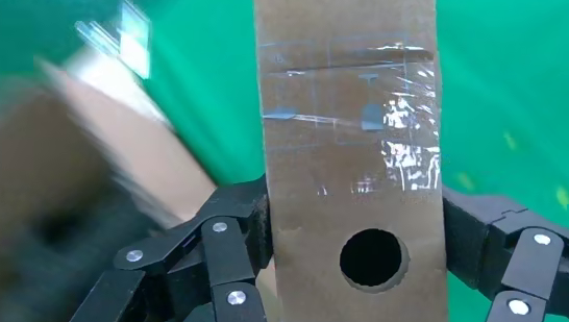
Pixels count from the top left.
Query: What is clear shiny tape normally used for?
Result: Sealing or sticking things together
Query: Depth order question: does the surface at <430, 146> come after the surface at <243, 19> going away from the camera?
Result: No.
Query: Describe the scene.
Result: A brown cardboard piece with shiny clear tape and a round hole sits between black gripper fingers. Behind it is a bright green surface, with blurred brown, pinkish and white shapes on the left.
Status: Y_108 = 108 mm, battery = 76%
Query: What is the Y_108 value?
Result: The Y_108 value is 108 mm.
Query: For this image, determine the depth of the surface at <395, 159>. (in cm)
Result: 13.3
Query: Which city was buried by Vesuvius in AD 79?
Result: Pompeii
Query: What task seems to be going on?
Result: A gripper seems to be grasping or handling a cardboard box.
Query: From where this photo was taken, how far away is the box seen at <356, 217>, in cm?
Result: 13.6
